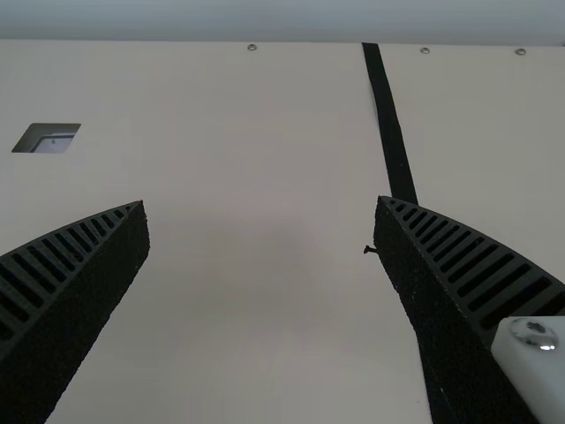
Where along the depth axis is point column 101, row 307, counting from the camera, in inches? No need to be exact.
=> The camera is 4 in from point column 101, row 307.
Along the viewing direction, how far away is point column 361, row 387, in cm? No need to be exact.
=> Depth: 24 cm.
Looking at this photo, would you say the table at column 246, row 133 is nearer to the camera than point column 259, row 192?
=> Nope
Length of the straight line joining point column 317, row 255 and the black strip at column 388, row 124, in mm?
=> The distance is about 199 mm.
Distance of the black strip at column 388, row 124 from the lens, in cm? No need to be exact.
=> The camera is 41 cm from the black strip at column 388, row 124.
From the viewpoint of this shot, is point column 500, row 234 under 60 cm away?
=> Yep
